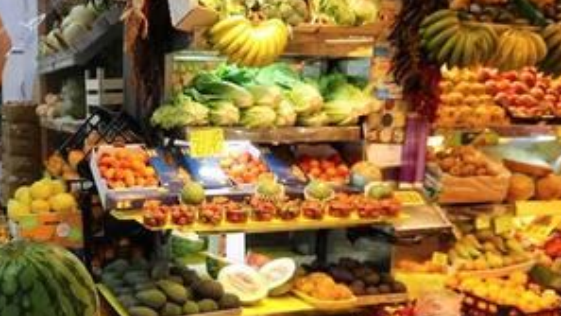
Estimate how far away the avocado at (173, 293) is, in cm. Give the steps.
Endpoints: (160, 280), (183, 304)
Actual size ≈ 17.1 cm
Size in pixels = sqrt((183 - 160)^2 + (304 - 280)^2) = 33 px
Focal length ≈ 630 px
Distance = focal length * actual size / size in pixels = 630 * 17.1 / 33 = 326.5 cm
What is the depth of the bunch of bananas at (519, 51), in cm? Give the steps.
Endpoints: (495, 50), (547, 50)
Actual size ≈ 31.7 cm
Size in pixels = 547 - 495 = 52 px
Distance = focal length * actual size / size in pixels = 630 * 31.7 / 52 = 384.1 cm
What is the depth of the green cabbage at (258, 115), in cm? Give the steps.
Endpoints: (241, 117), (276, 117)
Actual size ≈ 18.7 cm
Size in pixels = 276 - 241 = 35 px
Distance = focal length * actual size / size in pixels = 630 * 18.7 / 35 = 336.6 cm
